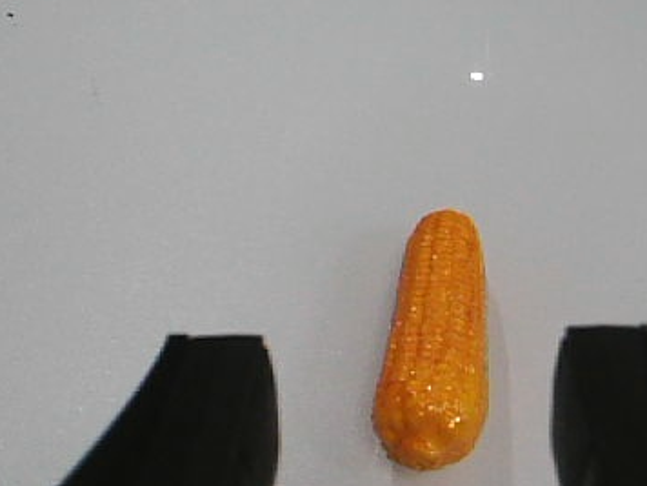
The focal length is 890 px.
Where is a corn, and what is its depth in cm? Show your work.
Pixel: (431, 397)
Opposite edges: (391, 332), (487, 348)
Span in pixels = √((487 − 391)² + (348 − 332)²) = 97 px
Physical span ≈ 4.0 cm
Distance = focal length × physical span / span in pixels = 890 × 4.0 / 97 = 36.7 cm
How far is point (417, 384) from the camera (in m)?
0.349
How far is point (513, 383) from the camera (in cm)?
40.3
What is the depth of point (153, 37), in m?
0.595
